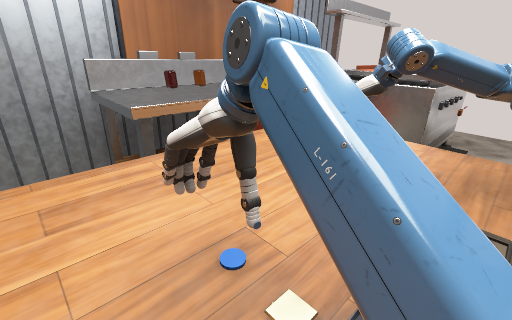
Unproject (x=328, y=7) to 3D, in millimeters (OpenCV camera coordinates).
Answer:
(787, -1656, 2820)

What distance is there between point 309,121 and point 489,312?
0.447ft

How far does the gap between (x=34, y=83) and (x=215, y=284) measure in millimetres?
2538

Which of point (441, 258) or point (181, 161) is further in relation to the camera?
point (181, 161)

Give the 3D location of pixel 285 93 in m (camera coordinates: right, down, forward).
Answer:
(0.024, -0.053, 0.208)

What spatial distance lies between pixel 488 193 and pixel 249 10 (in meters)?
1.019

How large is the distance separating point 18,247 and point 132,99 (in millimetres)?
1210

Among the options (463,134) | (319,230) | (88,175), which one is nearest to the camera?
(319,230)

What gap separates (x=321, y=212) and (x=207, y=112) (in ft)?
0.654

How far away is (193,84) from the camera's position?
2397 mm

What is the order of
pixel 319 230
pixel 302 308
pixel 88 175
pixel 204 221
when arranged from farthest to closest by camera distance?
pixel 88 175, pixel 204 221, pixel 302 308, pixel 319 230

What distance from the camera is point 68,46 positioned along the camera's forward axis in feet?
7.243

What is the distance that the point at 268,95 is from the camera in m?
0.227

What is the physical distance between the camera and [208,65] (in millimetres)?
2443

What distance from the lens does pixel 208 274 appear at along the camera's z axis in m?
0.512

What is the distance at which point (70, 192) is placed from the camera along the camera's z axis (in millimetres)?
788

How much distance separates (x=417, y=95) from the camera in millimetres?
2432

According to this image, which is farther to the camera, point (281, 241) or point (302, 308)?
point (281, 241)

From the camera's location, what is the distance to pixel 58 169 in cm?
241.8

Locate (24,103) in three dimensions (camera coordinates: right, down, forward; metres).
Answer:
(-1.880, -0.459, 2.109)

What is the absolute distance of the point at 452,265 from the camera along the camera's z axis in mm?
125

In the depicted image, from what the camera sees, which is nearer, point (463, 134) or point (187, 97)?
point (187, 97)

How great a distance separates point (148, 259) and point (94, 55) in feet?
8.127
